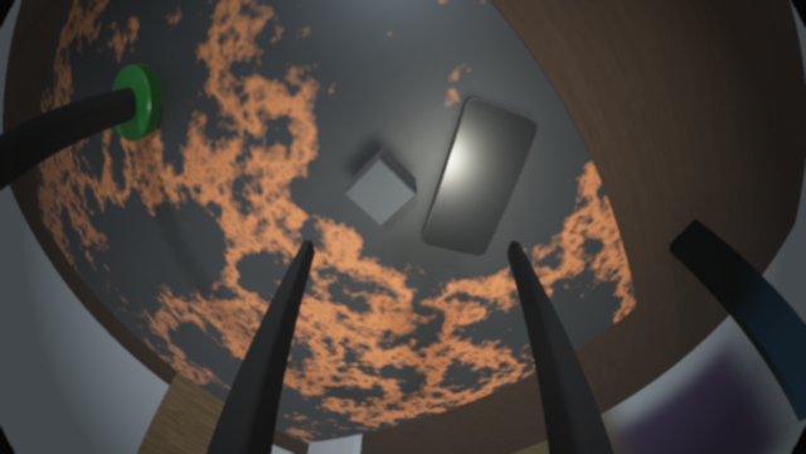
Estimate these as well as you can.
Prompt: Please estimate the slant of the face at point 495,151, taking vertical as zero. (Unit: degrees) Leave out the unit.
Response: 90

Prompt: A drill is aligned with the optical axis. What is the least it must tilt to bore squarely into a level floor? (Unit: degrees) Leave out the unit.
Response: 29

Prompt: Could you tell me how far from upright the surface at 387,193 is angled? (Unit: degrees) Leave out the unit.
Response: 90

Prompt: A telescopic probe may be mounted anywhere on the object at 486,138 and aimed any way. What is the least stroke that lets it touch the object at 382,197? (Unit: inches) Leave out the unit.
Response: 0.8

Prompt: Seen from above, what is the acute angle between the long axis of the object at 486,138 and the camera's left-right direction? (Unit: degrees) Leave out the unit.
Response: 75

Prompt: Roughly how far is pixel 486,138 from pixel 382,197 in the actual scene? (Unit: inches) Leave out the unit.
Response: 4.0

